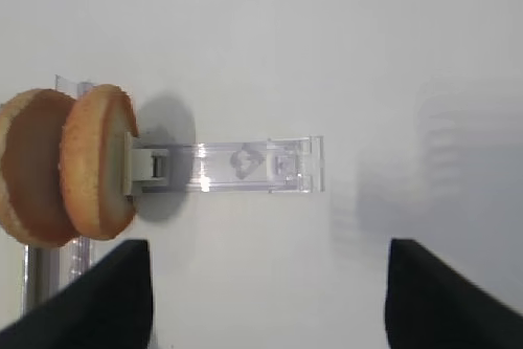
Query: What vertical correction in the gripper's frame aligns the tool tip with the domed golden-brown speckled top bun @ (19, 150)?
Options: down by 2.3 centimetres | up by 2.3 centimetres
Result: down by 2.3 centimetres
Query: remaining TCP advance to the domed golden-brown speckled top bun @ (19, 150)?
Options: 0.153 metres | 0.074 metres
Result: 0.153 metres
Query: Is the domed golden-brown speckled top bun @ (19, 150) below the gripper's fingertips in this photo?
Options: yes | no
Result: no
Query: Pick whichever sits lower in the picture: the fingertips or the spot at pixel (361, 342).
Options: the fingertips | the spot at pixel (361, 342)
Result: the spot at pixel (361, 342)
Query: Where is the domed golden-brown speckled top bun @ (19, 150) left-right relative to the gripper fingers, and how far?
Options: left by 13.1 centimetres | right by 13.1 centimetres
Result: left by 13.1 centimetres
